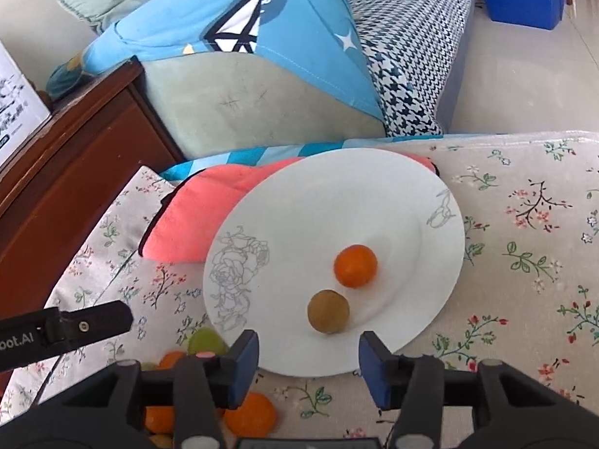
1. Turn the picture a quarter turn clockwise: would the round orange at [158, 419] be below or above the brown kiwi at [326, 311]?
above
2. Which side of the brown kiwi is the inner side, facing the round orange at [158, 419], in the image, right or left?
left
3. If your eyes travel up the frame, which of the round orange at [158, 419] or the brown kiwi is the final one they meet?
the brown kiwi
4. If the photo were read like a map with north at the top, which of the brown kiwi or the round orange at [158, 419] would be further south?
the round orange
